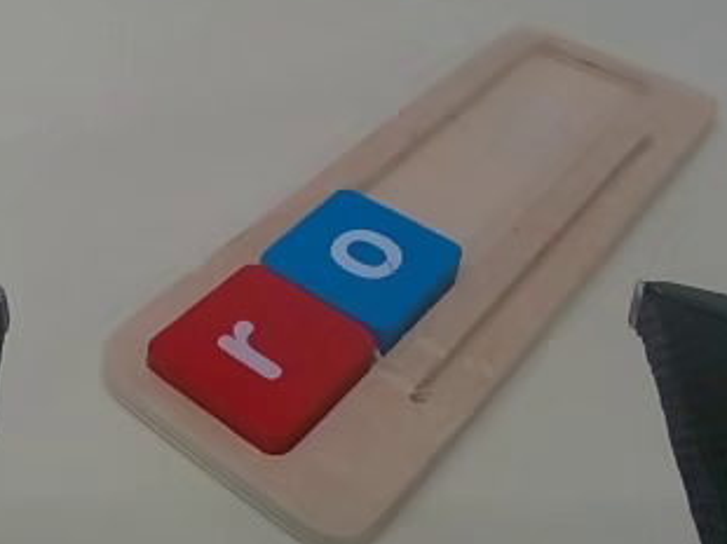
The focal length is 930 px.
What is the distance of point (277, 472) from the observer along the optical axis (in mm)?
159

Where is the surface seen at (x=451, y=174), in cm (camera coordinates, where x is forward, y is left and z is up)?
(23.0, -2.1, 2.4)

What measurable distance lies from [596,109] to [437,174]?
0.056 metres

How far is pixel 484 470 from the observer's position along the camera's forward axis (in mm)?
167

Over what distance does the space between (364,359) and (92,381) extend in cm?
5.2

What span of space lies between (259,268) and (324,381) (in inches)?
1.20

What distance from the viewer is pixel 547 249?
21.1 centimetres

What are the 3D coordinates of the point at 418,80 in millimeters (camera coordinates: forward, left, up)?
(259, -15, 53)

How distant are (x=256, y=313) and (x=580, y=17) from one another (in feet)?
0.551

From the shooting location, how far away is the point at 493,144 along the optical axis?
9.49 inches

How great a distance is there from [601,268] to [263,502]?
9.6 cm

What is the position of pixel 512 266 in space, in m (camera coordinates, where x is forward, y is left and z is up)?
(0.205, -0.032, 0.001)

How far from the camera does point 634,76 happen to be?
265mm

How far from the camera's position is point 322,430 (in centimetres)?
16.6

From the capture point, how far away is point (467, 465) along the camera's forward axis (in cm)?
16.7

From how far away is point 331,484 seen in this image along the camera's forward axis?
0.159 meters

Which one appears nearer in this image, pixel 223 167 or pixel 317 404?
pixel 317 404

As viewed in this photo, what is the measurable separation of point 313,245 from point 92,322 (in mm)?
48

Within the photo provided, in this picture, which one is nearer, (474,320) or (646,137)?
(474,320)

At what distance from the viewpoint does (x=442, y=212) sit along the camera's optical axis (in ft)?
0.718

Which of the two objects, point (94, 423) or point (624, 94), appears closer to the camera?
point (94, 423)
